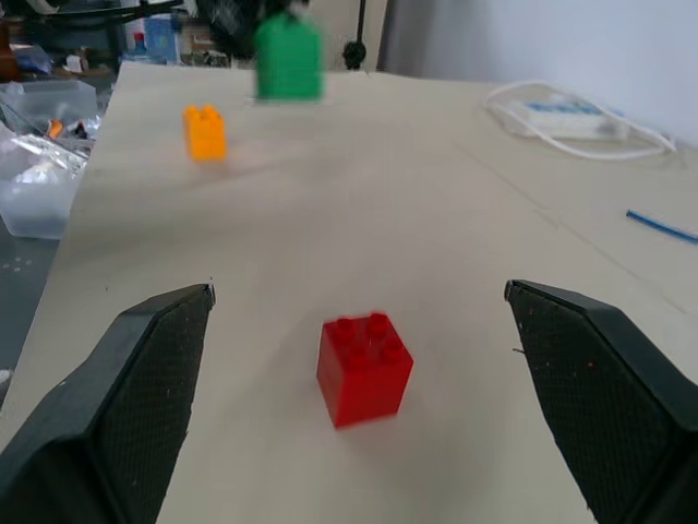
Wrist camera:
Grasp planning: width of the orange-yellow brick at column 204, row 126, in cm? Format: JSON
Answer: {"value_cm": 3.7}
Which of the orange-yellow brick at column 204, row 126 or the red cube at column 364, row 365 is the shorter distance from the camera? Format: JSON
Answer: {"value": "red cube"}
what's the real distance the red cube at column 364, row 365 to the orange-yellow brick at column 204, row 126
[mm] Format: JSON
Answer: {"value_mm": 305}
